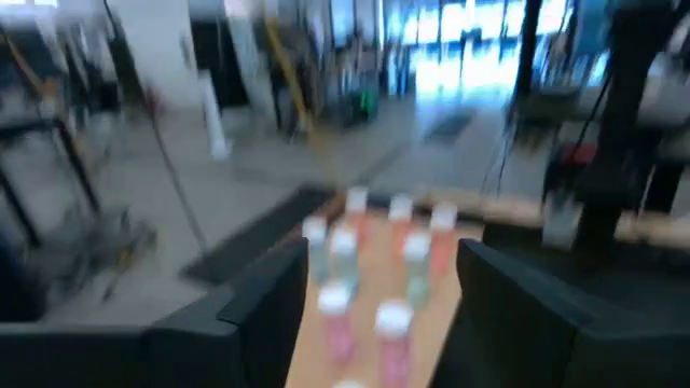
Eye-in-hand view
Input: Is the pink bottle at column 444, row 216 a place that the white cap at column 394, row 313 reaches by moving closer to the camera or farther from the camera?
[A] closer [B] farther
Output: B
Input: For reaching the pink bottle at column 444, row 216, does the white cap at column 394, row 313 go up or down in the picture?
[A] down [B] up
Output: B
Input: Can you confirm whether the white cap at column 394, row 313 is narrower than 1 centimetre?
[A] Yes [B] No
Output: B
